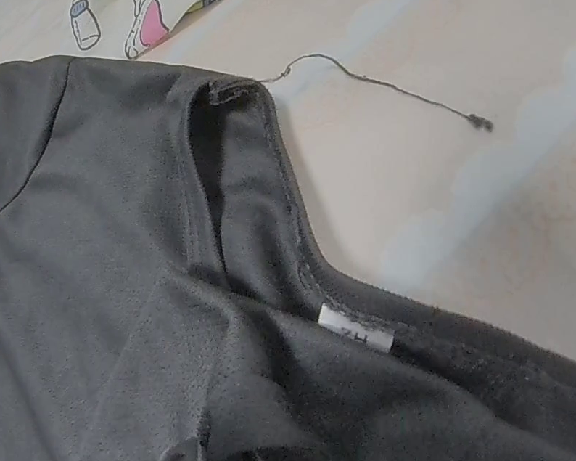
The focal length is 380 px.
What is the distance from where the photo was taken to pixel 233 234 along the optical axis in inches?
4.84

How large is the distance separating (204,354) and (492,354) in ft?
0.241

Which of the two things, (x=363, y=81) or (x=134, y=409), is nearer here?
(x=134, y=409)

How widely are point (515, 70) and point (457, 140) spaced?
0.035 meters

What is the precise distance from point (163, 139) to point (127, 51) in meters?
0.085

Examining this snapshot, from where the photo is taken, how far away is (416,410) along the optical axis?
83 millimetres

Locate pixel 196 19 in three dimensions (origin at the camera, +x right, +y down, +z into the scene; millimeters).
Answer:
(-46, -117, 188)

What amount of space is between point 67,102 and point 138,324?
0.490 feet

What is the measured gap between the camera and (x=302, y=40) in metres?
0.153

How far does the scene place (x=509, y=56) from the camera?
117 millimetres

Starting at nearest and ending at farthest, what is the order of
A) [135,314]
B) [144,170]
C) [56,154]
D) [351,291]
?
[351,291]
[135,314]
[144,170]
[56,154]

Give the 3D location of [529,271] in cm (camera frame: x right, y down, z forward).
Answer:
(6.4, 1.0, 9.4)

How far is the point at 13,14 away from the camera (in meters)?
0.421

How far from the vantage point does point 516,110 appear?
0.362ft

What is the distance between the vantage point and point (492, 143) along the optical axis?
0.110 meters

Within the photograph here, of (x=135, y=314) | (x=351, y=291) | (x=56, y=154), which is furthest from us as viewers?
(x=56, y=154)

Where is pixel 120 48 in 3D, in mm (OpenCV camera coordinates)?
(-92, -107, 191)

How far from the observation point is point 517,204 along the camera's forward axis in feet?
0.332

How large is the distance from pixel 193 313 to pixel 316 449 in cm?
5.0

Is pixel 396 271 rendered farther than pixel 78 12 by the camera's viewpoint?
No

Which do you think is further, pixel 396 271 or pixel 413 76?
pixel 413 76

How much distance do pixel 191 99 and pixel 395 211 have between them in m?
0.075

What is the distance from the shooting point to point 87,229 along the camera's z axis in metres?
0.151
